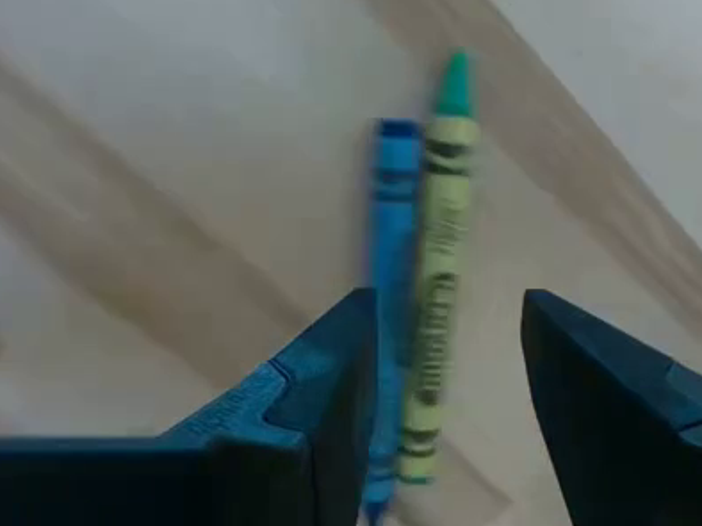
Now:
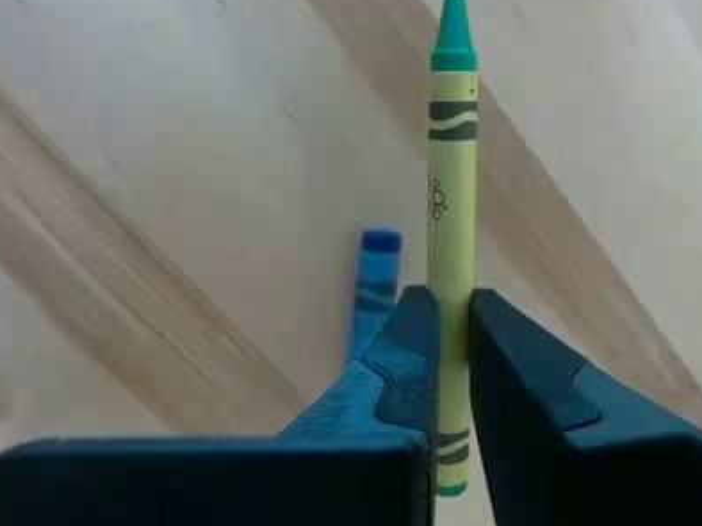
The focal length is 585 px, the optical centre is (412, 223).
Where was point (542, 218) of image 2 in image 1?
[535, 103]
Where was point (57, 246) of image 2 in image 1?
[33, 179]
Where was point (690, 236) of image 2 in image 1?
[693, 108]
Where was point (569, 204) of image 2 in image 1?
[562, 85]
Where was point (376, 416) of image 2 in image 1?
on the gripper
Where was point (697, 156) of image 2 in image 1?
[694, 21]
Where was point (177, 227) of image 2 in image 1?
[154, 147]
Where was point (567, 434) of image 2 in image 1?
on the gripper
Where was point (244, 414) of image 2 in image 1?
[248, 336]
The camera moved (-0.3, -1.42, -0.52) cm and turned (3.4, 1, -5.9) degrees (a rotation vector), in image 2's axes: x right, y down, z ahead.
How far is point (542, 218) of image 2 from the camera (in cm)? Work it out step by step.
In image 1: (535, 103)
Lens distortion: small
Corrected for the turn = (535, 103) rotated by (-3.4, -1, 5.9) degrees = (533, 152)
Shift in y = 152 - 218 = -66 px
Pixels from centre = 152 - 223 = -71 px
Depth = (focal length × move down - pixels from centre × move ahead) / shift = (585 × (-1.42) - (-71) × (-0.52)) / (-66) = (-830.7 - 36.92) / (-66) = -867.62 / (-66) = 13.1 cm
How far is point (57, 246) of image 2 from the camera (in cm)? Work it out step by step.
In image 1: (33, 179)
Lens distortion: small
Corrected for the turn = (33, 179) rotated by (-3.4, -1, 5.9) degrees = (25, 174)
Shift in y = 174 - 246 = -72 px
Pixels from centre = 174 - 223 = -49 px
Depth = (focal length × move down - pixels from centre × move ahead) / shift = (585 × (-1.42) - (-49) × (-0.52)) / (-72) = (-830.7 - 25.48) / (-72) = -856.18 / (-72) = 11.9 cm
